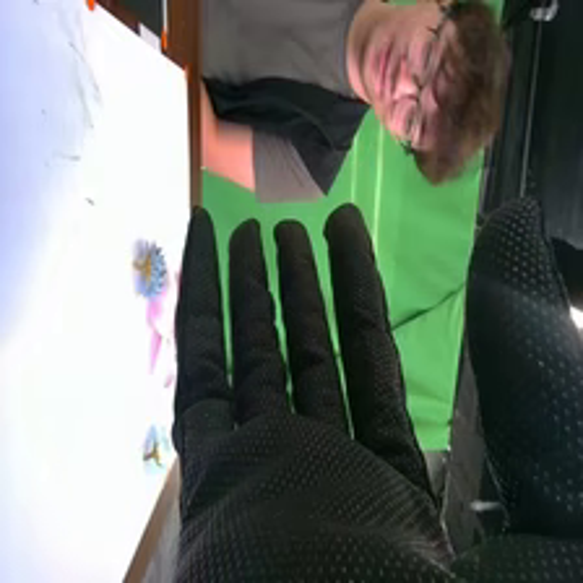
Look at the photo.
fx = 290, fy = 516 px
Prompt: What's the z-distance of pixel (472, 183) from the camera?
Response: 136.7 centimeters

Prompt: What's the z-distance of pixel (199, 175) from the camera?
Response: 46.6 centimeters

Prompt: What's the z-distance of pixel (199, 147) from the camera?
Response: 46.5 centimeters

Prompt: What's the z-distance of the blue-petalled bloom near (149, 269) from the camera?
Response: 29.3 centimeters

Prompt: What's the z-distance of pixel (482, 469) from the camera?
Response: 227.9 centimeters

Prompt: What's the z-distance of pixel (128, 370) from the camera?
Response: 28.4 centimeters

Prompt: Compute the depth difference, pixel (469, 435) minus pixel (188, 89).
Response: 203.5 centimeters

